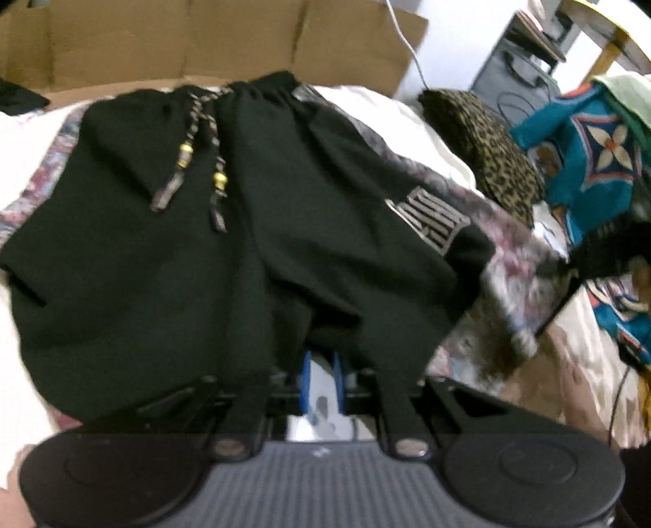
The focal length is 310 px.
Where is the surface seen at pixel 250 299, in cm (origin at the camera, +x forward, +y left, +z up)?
(21.7, 5.4, -2.5)

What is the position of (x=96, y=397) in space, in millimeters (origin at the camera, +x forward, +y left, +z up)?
(142, 146, -82)

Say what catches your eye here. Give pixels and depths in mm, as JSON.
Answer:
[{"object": "black shorts", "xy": [191, 249], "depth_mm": 229}, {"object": "leopard-print cloth", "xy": [487, 145], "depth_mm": 448}, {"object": "cardboard", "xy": [208, 36], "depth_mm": 433}]

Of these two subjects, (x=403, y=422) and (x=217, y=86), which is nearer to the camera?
(x=403, y=422)

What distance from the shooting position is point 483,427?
0.060 m

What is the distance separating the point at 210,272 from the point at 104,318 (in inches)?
3.55

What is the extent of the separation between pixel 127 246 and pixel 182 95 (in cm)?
24.5

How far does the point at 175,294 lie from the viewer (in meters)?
0.205

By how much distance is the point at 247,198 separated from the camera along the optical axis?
0.870 ft

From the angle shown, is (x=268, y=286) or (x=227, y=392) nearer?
(x=227, y=392)

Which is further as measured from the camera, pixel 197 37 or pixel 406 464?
pixel 197 37

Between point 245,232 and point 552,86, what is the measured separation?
1.124 meters

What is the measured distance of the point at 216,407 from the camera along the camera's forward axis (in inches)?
3.09

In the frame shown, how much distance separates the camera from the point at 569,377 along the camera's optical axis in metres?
0.286

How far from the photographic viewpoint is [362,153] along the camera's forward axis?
0.349 metres

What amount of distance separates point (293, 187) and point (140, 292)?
170mm

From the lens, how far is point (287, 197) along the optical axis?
283 millimetres

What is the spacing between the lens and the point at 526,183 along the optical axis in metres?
0.456
